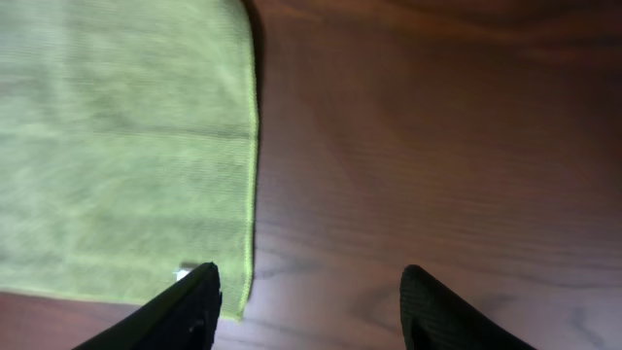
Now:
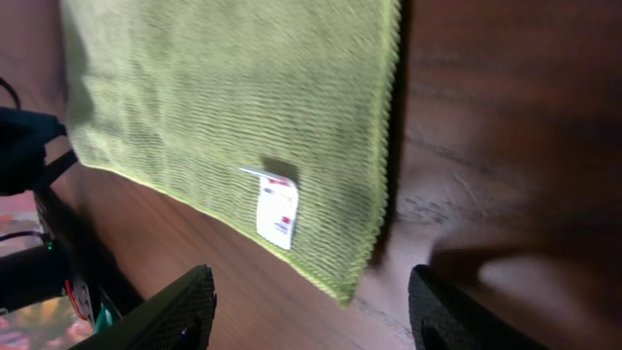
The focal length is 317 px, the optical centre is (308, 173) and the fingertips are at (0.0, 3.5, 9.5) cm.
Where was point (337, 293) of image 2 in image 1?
[233, 316]
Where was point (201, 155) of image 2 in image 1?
[121, 266]
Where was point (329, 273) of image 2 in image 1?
[228, 306]
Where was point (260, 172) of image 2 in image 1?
[179, 272]
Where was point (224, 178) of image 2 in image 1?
[145, 278]
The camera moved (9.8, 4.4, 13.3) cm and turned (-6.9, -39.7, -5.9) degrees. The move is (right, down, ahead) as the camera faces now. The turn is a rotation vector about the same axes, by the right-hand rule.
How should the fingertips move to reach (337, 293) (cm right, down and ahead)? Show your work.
Same point in image 1: (233, 316)
Lens distortion: small
With the camera's turn undone = (233, 316) rotated by (6.9, 39.7, 5.9) degrees = (450, 282)
Disparity in x = 450 - 337 = 113 px
Pixels from centre = 450 - 308 = 142 px
Depth = (focal length * move right - pixels from centre * move ahead) / disparity = (317 * 9.8 - 142 * 13.3) / 113 = (3106.6 - 1888.6) / 113 = 1218 / 113 = 10.8 cm
Right of the camera = (x - centre x) * depth / focal length = (337 - 308) * 10.8 / 317 = 1.0 cm
Down from the camera = (y - centre y) * depth / focal length = (293 - 173) * 10.8 / 317 = 4.1 cm
From the fingertips = (right, down, depth) - fingertips = (1.0, 4.1, 10.8) - (0.0, 3.5, 9.5) = (1.0, 0.6, 1.3) cm
Between the fingers? maybe
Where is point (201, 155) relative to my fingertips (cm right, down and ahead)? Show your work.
Same point in image 1: (121, 266)
Lens distortion: small
With the camera's turn undone = (121, 266) rotated by (6.9, 39.7, 5.9) degrees = (355, 209)
Disparity in x = 355 - 201 = 154 px
Pixels from centre = 355 - 308 = 47 px
Depth = (focal length * move right - pixels from centre * move ahead) / disparity = (317 * 9.8 - 47 * 13.3) / 154 = (3106.6 - 625.1) / 154 = 2481.5 / 154 = 16.1 cm
Right of the camera = (x - centre x) * depth / focal length = (201 - 308) * 16.1 / 317 = -5.4 cm
Down from the camera = (y - centre y) * depth / focal length = (155 - 173) * 16.1 / 317 = -0.9 cm
From the fingertips = (right, down, depth) - fingertips = (-5.4, -0.9, 16.1) - (0.0, 3.5, 9.5) = (-5.4, -4.4, 6.6) cm
Between the fingers? no
